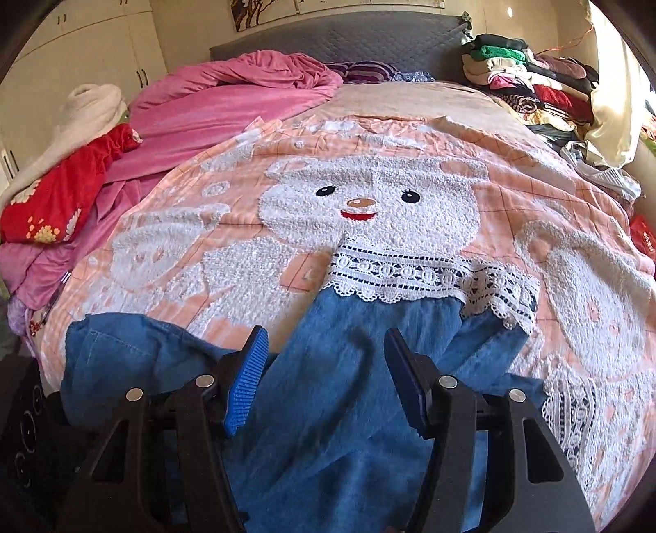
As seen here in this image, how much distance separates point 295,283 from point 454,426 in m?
0.195

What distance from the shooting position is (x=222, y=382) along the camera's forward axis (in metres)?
0.076

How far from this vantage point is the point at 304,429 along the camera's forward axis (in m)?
0.124

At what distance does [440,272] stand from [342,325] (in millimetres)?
101

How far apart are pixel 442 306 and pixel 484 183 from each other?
0.743ft

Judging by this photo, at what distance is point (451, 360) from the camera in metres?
0.147

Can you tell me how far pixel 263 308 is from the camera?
219 mm

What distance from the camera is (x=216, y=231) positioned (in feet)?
1.024

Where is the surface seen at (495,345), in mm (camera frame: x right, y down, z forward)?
(118, 52, 141)

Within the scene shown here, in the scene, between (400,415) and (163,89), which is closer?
(400,415)

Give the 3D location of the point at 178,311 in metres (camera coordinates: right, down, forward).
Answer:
(-0.157, 0.044, 0.233)

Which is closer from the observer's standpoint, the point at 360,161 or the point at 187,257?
the point at 187,257

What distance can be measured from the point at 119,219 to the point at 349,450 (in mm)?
600

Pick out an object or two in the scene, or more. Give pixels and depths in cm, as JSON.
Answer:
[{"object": "heaped quilt", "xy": [230, 99], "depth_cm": 57.3}, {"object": "pants", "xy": [369, 369], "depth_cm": 13.7}, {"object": "bedspread", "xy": [410, 135], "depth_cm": 46.5}]

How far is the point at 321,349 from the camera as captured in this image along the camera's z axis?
0.513 ft

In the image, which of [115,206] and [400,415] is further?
[115,206]

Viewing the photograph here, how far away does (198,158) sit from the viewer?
541 millimetres

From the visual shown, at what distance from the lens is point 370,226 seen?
26.7 cm
